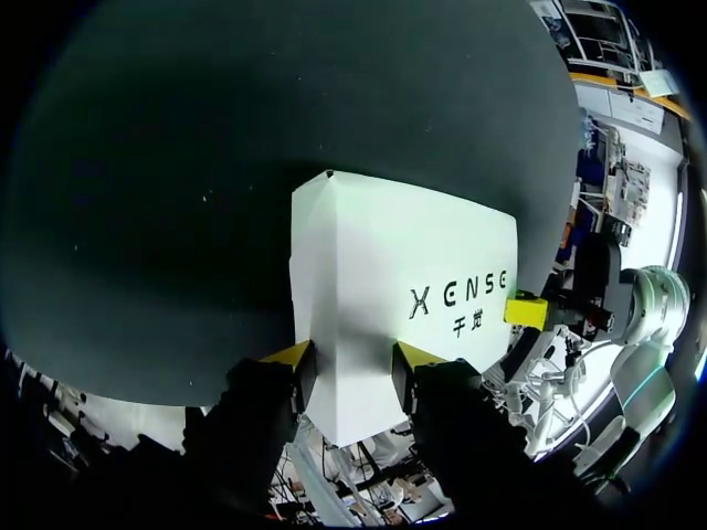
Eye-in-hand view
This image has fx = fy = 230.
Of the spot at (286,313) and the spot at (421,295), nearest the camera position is the spot at (421,295).
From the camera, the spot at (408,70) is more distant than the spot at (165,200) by 1 inch.
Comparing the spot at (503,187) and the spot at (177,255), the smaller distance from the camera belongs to the spot at (177,255).
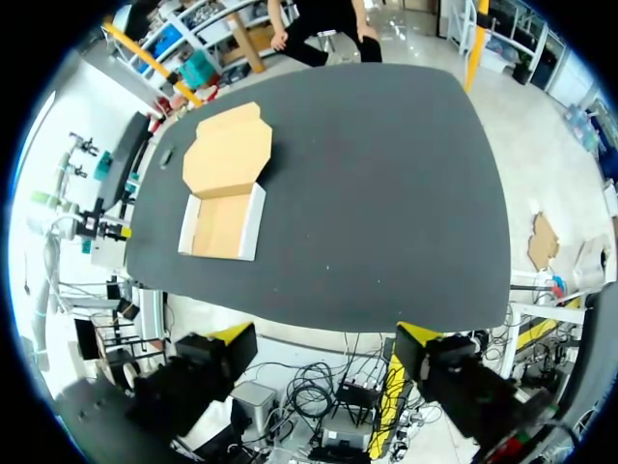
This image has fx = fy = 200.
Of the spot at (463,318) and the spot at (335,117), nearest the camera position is the spot at (463,318).
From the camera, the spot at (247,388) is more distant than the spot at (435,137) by 23 inches.
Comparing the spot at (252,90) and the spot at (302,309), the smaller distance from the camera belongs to the spot at (302,309).
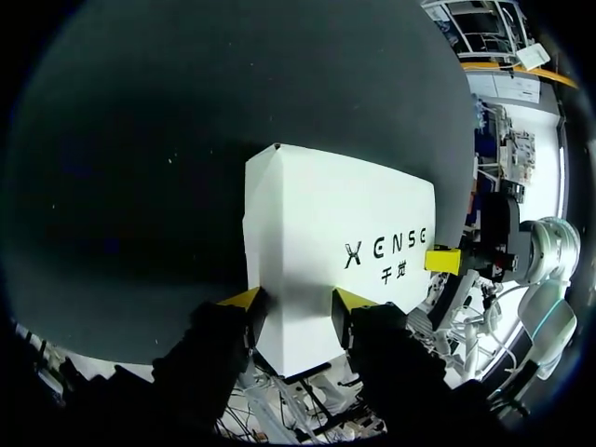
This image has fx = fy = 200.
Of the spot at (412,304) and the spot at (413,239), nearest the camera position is the spot at (413,239).
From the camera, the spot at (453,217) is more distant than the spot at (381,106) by 8 inches.
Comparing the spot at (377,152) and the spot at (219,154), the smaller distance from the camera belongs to the spot at (219,154).
